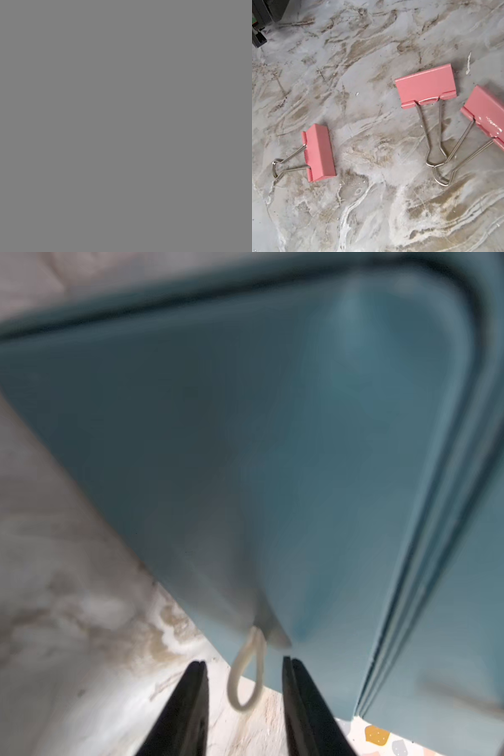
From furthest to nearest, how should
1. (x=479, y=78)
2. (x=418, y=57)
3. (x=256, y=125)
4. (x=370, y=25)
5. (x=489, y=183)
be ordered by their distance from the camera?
(x=256, y=125) > (x=370, y=25) > (x=418, y=57) > (x=479, y=78) > (x=489, y=183)

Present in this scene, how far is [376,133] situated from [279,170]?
4.86 inches

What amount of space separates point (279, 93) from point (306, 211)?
13.0 centimetres

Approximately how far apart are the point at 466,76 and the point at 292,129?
19.0 cm

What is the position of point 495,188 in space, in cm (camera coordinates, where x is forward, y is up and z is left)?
(21.3, -4.8, -9.6)

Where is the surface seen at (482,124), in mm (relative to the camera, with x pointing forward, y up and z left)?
(221, 0, -87)

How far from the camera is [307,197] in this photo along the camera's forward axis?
28.7 cm

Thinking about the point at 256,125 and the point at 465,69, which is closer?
the point at 465,69

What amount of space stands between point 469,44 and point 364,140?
12.5cm

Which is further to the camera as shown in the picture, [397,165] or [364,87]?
[364,87]

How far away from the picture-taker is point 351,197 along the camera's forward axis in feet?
0.872

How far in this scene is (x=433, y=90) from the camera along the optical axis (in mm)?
241

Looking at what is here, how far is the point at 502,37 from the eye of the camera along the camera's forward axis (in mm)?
234

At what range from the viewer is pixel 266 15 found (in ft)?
0.893

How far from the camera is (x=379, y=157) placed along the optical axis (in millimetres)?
260

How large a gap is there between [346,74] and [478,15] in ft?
0.445

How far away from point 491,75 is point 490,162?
0.227ft

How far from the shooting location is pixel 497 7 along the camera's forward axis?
241 millimetres

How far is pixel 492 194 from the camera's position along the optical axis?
213mm

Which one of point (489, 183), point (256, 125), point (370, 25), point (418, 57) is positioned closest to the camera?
point (489, 183)

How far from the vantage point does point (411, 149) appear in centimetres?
24.9

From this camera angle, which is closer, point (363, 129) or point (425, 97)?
point (425, 97)

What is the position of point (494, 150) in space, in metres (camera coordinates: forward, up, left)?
(0.219, -0.020, -0.097)
